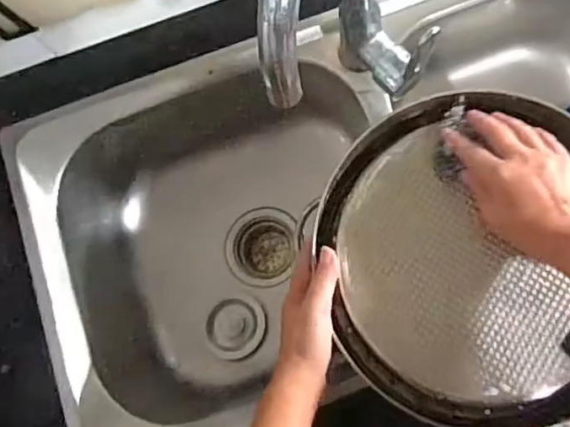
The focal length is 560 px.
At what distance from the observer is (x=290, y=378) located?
0.463 m

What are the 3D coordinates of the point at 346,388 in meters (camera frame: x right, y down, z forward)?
(0.063, 0.172, 0.574)

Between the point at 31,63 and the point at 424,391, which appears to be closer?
the point at 424,391

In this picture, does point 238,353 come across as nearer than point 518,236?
No

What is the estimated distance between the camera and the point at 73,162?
66.5 cm

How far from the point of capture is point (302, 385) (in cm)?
46.4

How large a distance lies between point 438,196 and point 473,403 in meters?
0.182

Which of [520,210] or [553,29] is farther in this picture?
[553,29]

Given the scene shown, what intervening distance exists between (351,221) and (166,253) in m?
0.333

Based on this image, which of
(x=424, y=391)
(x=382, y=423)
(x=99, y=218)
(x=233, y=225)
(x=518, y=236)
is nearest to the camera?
(x=518, y=236)

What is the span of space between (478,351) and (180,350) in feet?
1.354

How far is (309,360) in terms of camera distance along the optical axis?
0.474m

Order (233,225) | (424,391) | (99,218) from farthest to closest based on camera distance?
1. (233,225)
2. (99,218)
3. (424,391)

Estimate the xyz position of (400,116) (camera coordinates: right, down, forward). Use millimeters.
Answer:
(113, -95, 534)

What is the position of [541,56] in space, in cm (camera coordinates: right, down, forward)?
(34.8, -21.2, 71.3)

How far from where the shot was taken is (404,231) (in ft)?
1.704

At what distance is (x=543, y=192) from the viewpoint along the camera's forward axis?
43.7 cm

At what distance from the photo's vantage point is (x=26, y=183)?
64.9 centimetres

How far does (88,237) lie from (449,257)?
0.428 m

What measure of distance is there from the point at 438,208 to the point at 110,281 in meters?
0.429

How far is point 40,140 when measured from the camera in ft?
2.153

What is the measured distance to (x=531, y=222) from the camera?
0.435 metres

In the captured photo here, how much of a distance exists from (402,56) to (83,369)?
452 millimetres
